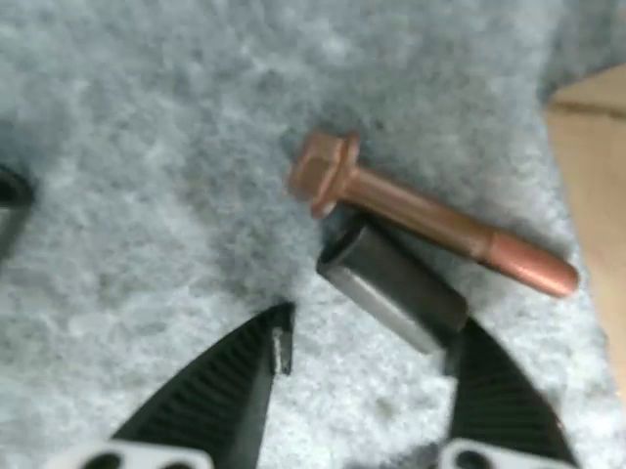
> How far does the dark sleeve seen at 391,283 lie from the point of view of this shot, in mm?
about 95 mm
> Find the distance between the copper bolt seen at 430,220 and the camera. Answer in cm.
about 9.2 cm
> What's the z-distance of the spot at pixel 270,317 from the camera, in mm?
about 107 mm
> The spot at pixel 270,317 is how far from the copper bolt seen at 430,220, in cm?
about 4.5 cm
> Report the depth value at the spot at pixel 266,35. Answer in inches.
about 3.3 in
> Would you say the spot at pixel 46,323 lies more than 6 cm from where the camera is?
yes
